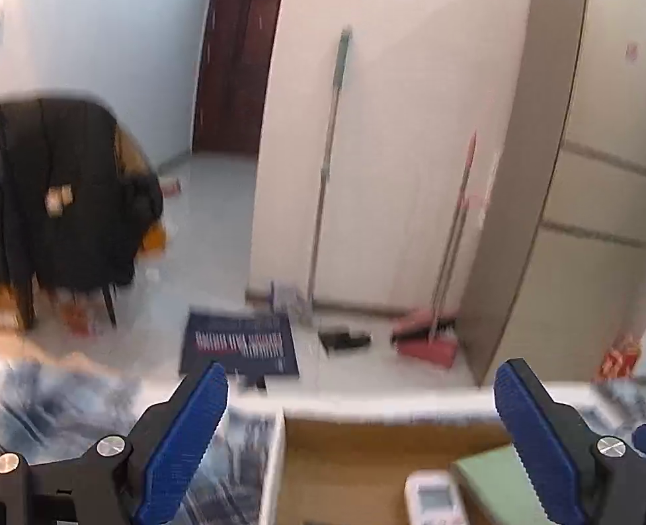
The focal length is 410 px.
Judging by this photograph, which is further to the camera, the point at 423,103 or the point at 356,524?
the point at 423,103

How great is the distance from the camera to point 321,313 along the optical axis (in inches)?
70.75

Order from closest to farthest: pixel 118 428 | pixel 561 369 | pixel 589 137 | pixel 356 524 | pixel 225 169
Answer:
pixel 356 524 < pixel 118 428 < pixel 589 137 < pixel 561 369 < pixel 225 169

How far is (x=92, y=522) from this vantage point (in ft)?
0.17

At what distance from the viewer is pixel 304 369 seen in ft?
4.78

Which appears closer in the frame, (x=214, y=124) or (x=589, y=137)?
(x=589, y=137)

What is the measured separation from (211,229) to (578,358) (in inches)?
83.51

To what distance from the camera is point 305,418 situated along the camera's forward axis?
278 millimetres

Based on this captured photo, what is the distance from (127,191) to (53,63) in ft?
3.98

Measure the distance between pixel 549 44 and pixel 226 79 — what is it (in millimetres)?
3424

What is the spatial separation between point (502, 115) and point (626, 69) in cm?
58.7

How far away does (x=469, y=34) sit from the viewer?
50.77 inches

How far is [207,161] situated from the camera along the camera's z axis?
12.948ft

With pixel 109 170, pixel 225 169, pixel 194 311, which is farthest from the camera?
pixel 225 169

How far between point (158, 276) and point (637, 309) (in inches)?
89.05

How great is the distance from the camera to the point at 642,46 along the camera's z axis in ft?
2.66

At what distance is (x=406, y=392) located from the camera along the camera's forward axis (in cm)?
139.8

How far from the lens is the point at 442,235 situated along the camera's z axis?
63.95 inches

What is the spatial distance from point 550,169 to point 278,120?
98.4 cm

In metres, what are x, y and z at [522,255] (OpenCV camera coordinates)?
(0.644, -0.020, 1.205)

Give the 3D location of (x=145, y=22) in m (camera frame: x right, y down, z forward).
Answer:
(-1.365, -1.757, 2.432)

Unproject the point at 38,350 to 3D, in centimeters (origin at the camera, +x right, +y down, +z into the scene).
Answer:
(-111.1, 34.0, 126.8)

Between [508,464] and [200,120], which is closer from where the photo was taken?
[508,464]
